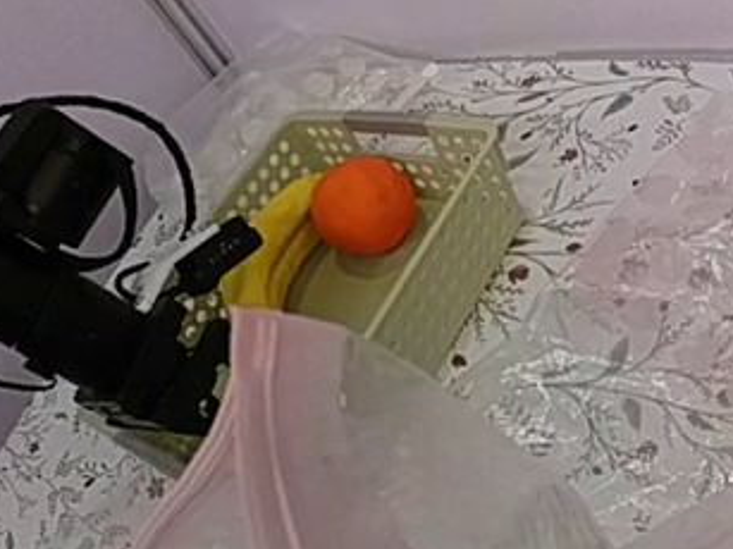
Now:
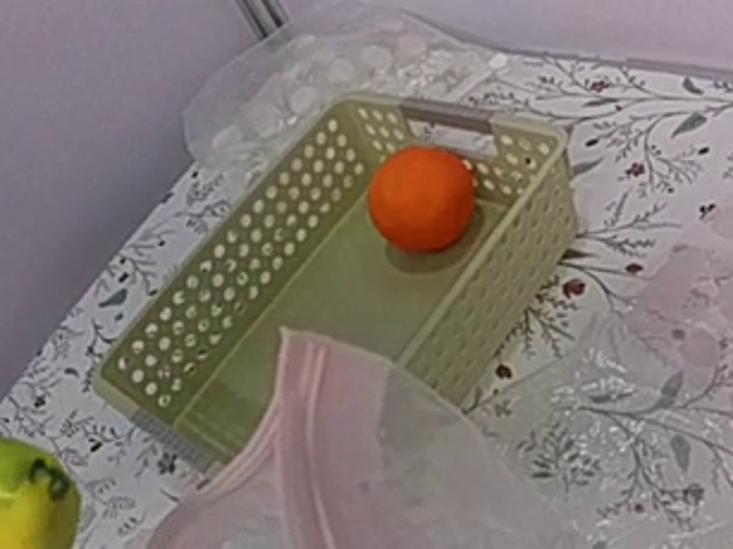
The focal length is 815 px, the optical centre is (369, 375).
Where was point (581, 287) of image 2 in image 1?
[525, 272]
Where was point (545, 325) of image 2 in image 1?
[494, 312]
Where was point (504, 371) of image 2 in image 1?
[460, 360]
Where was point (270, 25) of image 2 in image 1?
[218, 64]
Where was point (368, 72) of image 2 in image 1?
[312, 98]
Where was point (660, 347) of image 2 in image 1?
[604, 317]
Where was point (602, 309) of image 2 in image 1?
[545, 289]
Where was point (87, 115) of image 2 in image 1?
hidden
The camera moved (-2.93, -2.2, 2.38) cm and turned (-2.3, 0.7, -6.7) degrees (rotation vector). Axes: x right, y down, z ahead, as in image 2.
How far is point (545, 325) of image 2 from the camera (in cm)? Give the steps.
Match in image 1: (494, 312)
Lens distortion: small
Corrected for the turn = (494, 312) rotated by (2.3, -0.7, 6.7) degrees = (493, 294)
Disparity in x = 493 − 545 = -52 px
Pixels from centre = 493 − 369 = 124 px
Depth = (focal length × move right − pixels from centre × move ahead) ÷ disparity = (815 × (-2.93) − 124 × 2.38) ÷ (-52) = (-2387.95 − 295.12) ÷ (-52) = -2683.07 ÷ (-52) = 51.6 cm
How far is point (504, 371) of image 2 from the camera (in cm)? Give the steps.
Match in image 1: (460, 360)
Lens distortion: small
Corrected for the turn = (460, 360) rotated by (2.3, -0.7, 6.7) degrees = (453, 337)
Disparity in x = 453 − 504 = -51 px
Pixels from centre = 453 − 369 = 84 px
Depth = (focal length × move right − pixels from centre × move ahead) ÷ disparity = (815 × (-2.93) − 84 × 2.38) ÷ (-51) = (-2387.95 − 199.92) ÷ (-51) = -2587.87 ÷ (-51) = 50.7 cm
